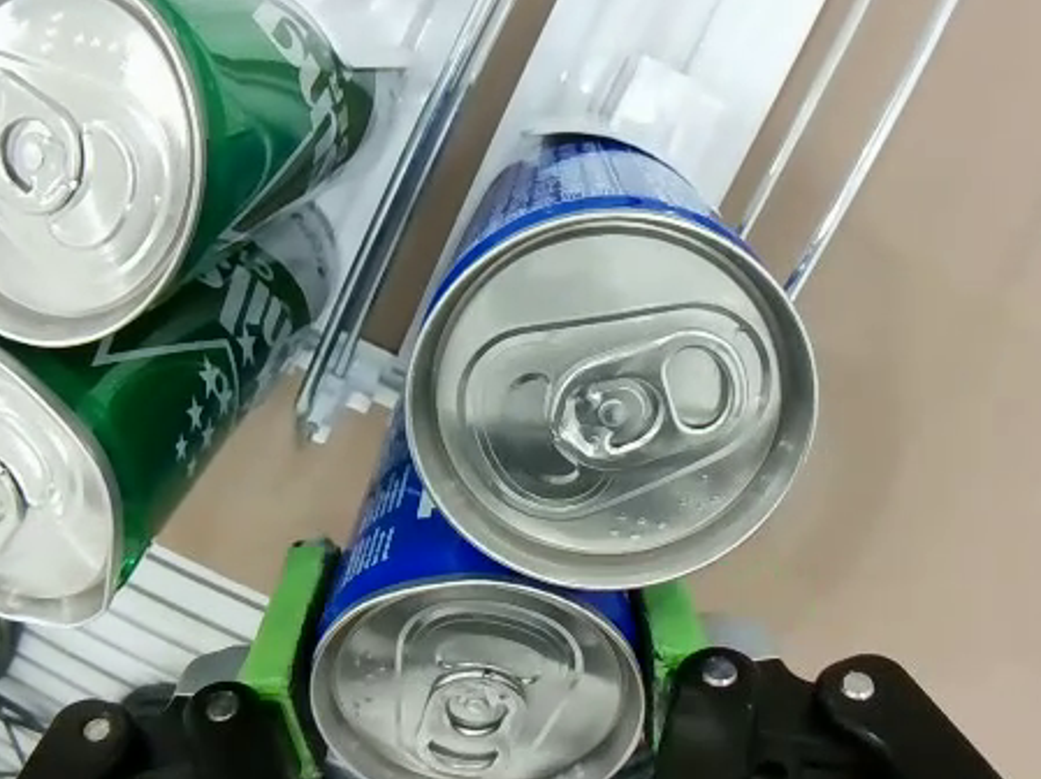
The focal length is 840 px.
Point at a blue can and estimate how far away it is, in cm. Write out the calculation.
Pixel: (610, 399)
Opposite edges: (514, 566), (709, 205)
Size in the image = √((709 − 514)² + (566 − 205)²) = 410 px
Real size ≈ 5.2 cm
Distance from the camera = focal length × real size ÷ size in the image = 840 × 5.2 ÷ 410 = 10.7 cm
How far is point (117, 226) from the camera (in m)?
0.09
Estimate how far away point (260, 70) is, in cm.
11.2
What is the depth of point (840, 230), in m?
0.24
